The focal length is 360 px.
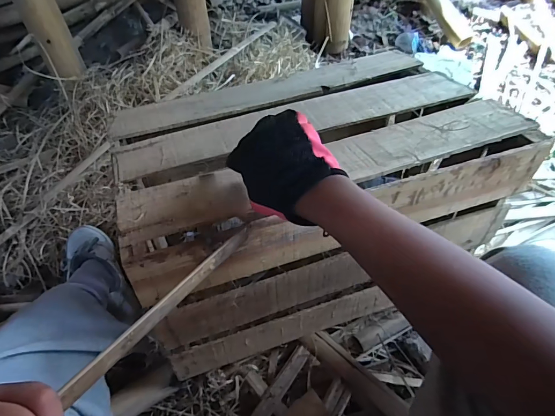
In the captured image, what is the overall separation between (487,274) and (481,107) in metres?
0.385

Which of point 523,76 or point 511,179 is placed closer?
point 511,179

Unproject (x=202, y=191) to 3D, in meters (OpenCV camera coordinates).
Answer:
(-0.098, -0.021, 0.464)

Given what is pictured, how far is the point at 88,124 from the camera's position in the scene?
0.977 m

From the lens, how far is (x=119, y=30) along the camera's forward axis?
147.2cm

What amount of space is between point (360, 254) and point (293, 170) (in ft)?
0.339

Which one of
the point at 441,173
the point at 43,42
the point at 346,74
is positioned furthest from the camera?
the point at 43,42

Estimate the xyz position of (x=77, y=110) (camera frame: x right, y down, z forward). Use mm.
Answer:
(-570, -279, 973)

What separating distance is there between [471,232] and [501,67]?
108.1cm

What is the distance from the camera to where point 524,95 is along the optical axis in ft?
4.355

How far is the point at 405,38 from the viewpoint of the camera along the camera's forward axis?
1.481 metres

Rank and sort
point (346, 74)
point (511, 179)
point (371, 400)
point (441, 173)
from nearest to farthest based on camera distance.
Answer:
1. point (441, 173)
2. point (511, 179)
3. point (371, 400)
4. point (346, 74)

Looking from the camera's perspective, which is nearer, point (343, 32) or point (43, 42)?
point (43, 42)

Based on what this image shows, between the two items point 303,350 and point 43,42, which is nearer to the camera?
point 303,350

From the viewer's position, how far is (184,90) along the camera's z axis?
1.036m

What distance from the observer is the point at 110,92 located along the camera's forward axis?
3.272ft

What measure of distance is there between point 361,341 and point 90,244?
0.587 m

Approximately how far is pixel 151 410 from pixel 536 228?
38.12 inches

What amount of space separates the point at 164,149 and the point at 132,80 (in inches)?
24.70

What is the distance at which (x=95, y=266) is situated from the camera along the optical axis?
652 mm

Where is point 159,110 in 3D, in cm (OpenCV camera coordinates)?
(-20.9, -17.3, 61.9)

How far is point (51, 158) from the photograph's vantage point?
95.5 cm

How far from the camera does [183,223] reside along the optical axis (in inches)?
16.52
